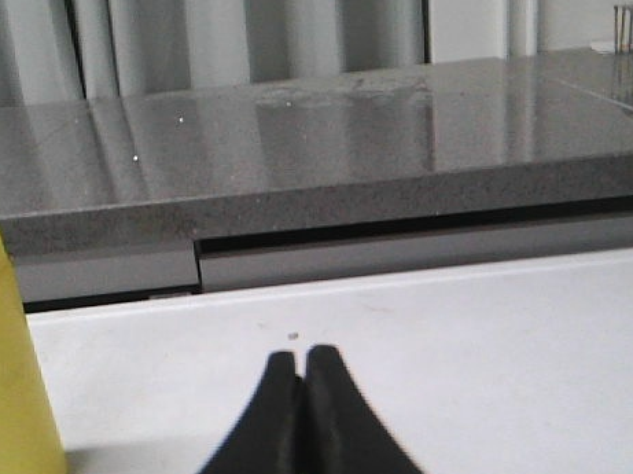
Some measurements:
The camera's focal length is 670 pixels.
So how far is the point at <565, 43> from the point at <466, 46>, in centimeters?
16.7 centimeters.
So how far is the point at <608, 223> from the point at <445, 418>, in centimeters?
29.3 centimeters.
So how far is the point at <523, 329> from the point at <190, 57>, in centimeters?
89.2 centimeters.
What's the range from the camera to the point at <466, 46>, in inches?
45.4 inches.
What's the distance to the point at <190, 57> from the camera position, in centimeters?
121.5 centimeters.
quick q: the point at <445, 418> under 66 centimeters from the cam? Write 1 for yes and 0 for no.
1
